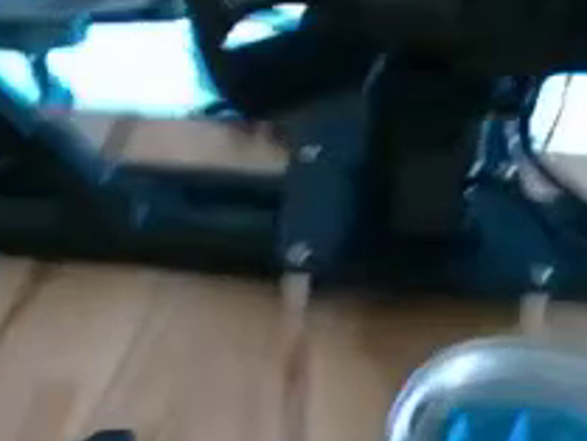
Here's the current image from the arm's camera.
In the comparison between the spot at (549,26) and the spot at (574,172), the closer to the camera is the spot at (549,26).
When the spot at (144,139) and the spot at (459,389) are compared by camera distance, the farther is the spot at (144,139).
Depth-wise, of the spot at (153,265) and the spot at (453,425), the nearer is the spot at (453,425).
The image puts the spot at (492,327) at a depth of 39.9 cm.
